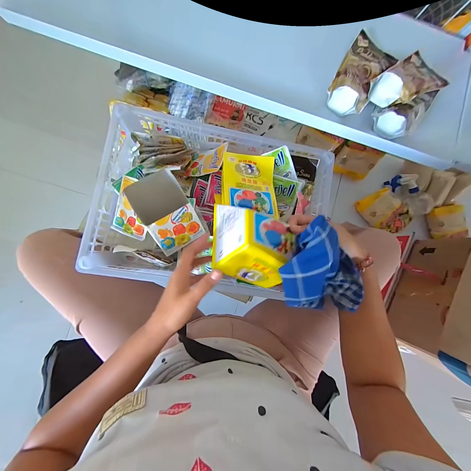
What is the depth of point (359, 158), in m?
0.79
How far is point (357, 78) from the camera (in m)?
0.37
